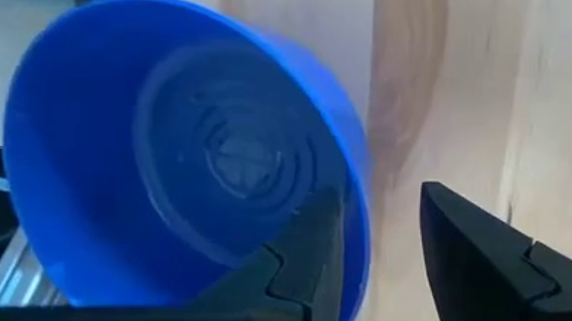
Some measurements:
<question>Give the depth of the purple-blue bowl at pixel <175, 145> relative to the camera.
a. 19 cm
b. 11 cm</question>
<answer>a. 19 cm</answer>
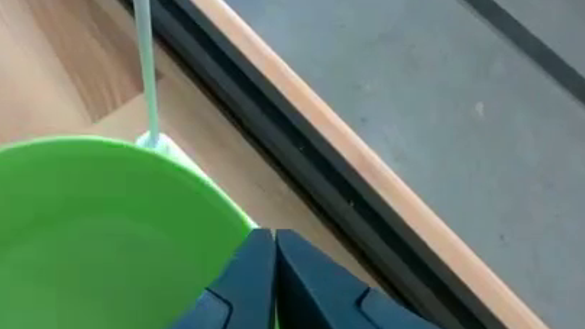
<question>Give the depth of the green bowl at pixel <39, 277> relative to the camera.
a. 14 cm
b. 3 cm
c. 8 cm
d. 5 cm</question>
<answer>a. 14 cm</answer>
